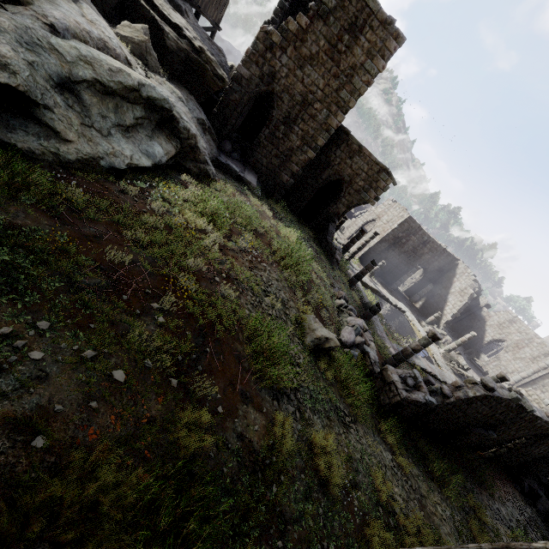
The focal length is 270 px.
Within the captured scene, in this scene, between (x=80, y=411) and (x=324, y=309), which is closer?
(x=80, y=411)

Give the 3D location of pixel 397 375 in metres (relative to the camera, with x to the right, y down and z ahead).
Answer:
(4.74, 3.88, 10.56)

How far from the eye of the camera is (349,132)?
17.0m

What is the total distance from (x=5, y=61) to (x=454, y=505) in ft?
55.5

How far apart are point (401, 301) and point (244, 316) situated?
2865 cm

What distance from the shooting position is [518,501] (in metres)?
14.3

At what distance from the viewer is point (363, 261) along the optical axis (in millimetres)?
30672

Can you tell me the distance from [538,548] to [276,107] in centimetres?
1777

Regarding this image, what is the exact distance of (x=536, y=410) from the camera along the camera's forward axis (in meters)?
11.6

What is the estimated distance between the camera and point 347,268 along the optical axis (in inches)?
904

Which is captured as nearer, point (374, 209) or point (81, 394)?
point (81, 394)

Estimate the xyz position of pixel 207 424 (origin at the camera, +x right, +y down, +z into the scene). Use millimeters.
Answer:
(-944, 2098, 3848)

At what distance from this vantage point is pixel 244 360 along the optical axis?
5.29 meters

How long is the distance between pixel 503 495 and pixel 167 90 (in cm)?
2391

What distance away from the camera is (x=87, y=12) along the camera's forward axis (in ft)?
27.3

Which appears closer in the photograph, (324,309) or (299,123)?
(324,309)

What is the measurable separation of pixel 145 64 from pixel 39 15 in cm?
512

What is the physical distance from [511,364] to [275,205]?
34320mm

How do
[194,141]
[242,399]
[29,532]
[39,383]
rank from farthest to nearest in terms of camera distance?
1. [194,141]
2. [242,399]
3. [39,383]
4. [29,532]

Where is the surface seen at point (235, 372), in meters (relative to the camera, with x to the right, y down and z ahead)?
(-0.70, 1.77, 4.95)

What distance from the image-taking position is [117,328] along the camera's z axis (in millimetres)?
3654

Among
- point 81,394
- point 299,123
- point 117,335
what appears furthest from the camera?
point 299,123

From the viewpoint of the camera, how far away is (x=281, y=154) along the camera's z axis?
16.5m
